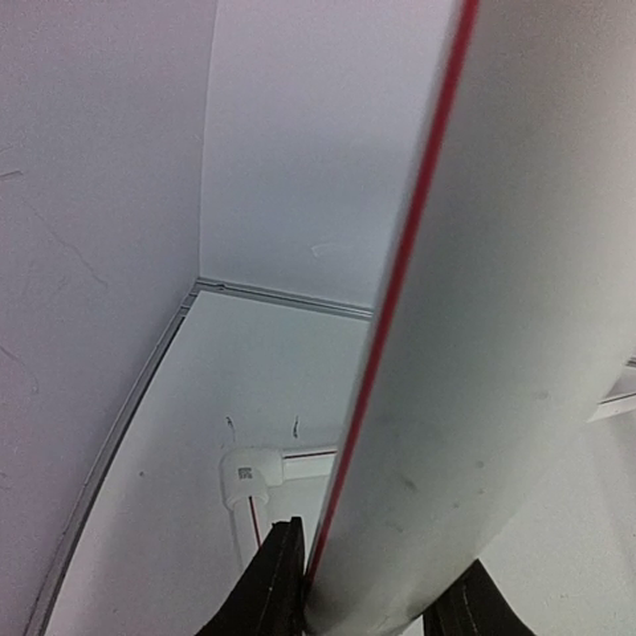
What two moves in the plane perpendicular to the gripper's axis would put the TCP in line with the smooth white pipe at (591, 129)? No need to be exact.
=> 2 cm right, 9 cm up.
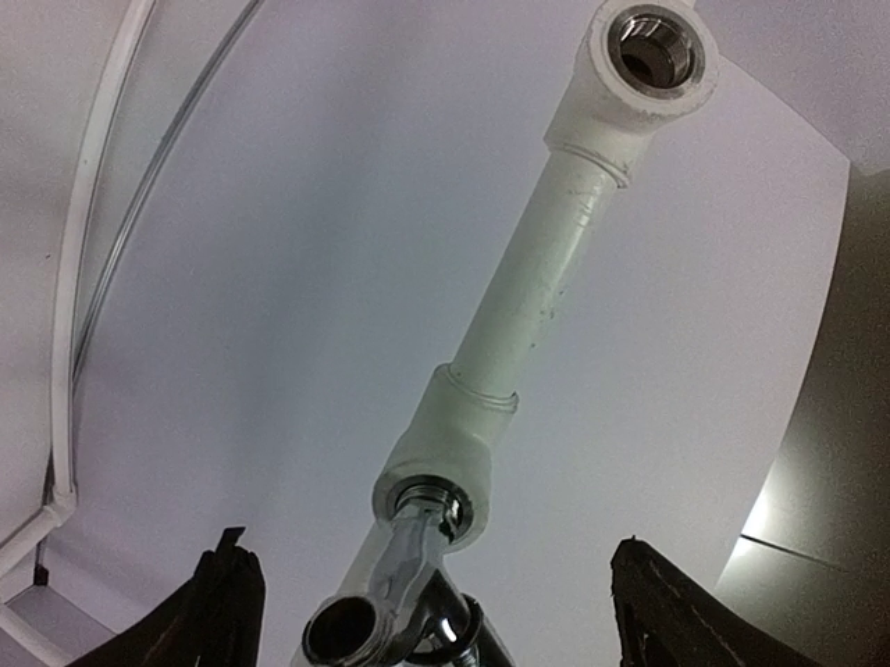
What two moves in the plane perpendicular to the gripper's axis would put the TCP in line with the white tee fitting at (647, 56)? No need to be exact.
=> 6 cm right, 11 cm up.
